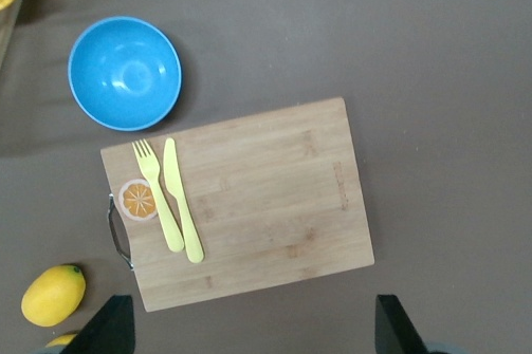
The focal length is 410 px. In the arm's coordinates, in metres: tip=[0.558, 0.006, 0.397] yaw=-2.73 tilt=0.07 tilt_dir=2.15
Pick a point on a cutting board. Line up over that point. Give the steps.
Cutting board: at (272, 182)
Going straight down, the gripper lands at: (270, 151)
Error right in the picture ≈ 0.001 m
Error up in the picture ≈ -0.042 m
Picture right, in the arm's axes = (cos(yaw), sin(yaw)) = (cos(-2.73), sin(-2.73)) = (-0.916, -0.400)
Picture up, in the arm's axes = (-sin(yaw), cos(yaw)) = (0.400, -0.916)
Move = error right * picture right + error up * picture up = 0.001 * (-0.916, -0.400) + (-0.042) * (0.400, -0.916) = (-0.018, 0.038) m
New position = tip + move = (0.558, 0.006) + (-0.018, 0.038) = (0.540, 0.044) m
Distance to move = sqrt((-0.018)^2 + 0.038^2) = 0.042 m
Lined up to begin with (within 0.02 m)? 0.042 >= 0.02, so no
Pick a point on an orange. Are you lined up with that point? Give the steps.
Orange: at (135, 198)
Going straight down, the gripper lands at: (270, 151)
Error right in the picture ≈ -0.181 m
Error up in the picture ≈ -0.057 m
Picture right, in the arm's axes = (cos(yaw), sin(yaw)) = (cos(-2.73), sin(-2.73)) = (-0.916, -0.400)
Picture up, in the arm's axes = (-sin(yaw), cos(yaw)) = (0.400, -0.916)
Move = error right * picture right + error up * picture up = -0.181 * (-0.916, -0.400) + (-0.057) * (0.400, -0.916) = (0.143, 0.125) m
New position = tip + move = (0.558, 0.006) + (0.143, 0.125) = (0.701, 0.131) m
Distance to move = sqrt(0.143^2 + 0.125^2) = 0.190 m
Lined up (within 0.02 m)? 0.190 >= 0.02, so no
